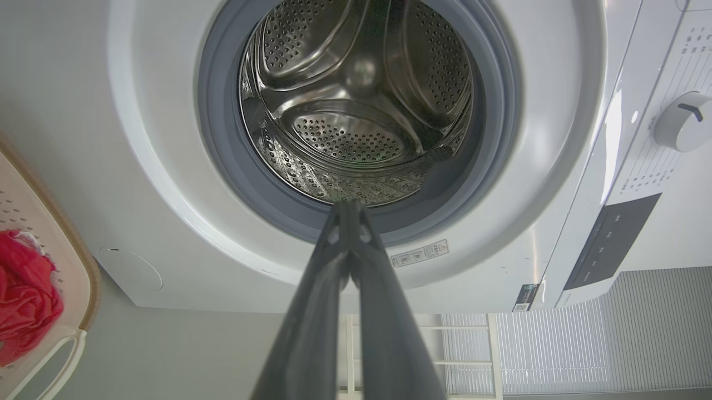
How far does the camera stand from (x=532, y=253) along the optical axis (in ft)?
1.162

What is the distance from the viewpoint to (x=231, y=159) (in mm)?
334

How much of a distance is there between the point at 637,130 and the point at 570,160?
2.68 inches

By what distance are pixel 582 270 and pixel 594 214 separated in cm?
10.7

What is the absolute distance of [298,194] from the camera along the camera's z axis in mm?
437

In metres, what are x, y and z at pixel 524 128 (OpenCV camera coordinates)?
(0.180, -0.068, 0.283)

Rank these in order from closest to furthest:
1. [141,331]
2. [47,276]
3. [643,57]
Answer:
[643,57] → [47,276] → [141,331]

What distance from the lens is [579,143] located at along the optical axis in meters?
0.270

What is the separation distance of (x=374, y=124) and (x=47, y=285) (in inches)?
25.34

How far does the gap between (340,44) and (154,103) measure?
41.9 cm

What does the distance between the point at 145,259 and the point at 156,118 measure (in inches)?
9.50

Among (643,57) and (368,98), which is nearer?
(643,57)

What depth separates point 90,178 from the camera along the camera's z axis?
342 mm

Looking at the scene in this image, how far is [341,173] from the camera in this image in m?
0.745

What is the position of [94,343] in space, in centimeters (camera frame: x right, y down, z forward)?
(-44.9, 26.2, 45.4)

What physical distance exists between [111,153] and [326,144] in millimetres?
480

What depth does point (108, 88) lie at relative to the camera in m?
0.274

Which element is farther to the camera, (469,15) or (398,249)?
(398,249)

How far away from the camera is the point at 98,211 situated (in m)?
0.375

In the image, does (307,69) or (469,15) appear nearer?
(469,15)

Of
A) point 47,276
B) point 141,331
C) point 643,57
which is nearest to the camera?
point 643,57

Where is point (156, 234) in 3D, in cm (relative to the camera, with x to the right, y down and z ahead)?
(-28.1, 6.0, 38.8)

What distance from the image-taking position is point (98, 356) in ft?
1.504
